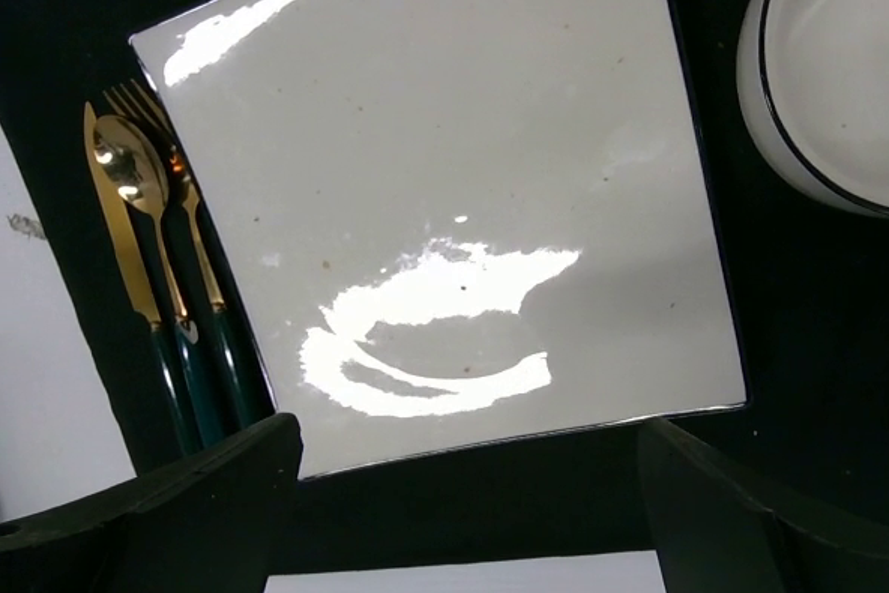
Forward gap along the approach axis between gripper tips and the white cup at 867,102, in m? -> 0.115 m
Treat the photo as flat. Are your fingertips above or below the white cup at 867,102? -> Below
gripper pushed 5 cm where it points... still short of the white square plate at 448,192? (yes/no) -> Yes
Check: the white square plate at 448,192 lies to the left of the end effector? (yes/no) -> Yes
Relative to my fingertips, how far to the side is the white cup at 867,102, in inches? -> 5.3 in to the right
